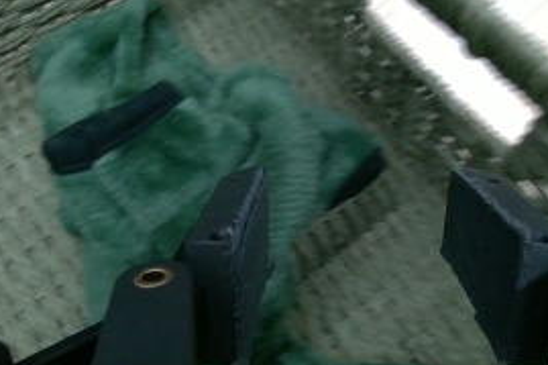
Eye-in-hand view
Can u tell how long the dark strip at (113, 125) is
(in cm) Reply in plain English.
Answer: Tip to tip, the dark strip at (113, 125) measures about 5.3 cm.
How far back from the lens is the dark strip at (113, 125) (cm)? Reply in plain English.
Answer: The dark strip at (113, 125) is at a depth of 15.8 cm.
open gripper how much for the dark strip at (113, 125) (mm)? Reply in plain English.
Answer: The true width of the dark strip at (113, 125) is 13 mm.
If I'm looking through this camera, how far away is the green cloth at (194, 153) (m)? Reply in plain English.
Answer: Relative to the camera, the green cloth at (194, 153) sits at a depth of 0.165 m.
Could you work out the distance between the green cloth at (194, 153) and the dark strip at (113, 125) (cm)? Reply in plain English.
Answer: Measured in 3D, the distance from the green cloth at (194, 153) to the dark strip at (113, 125) is 3.0 cm.
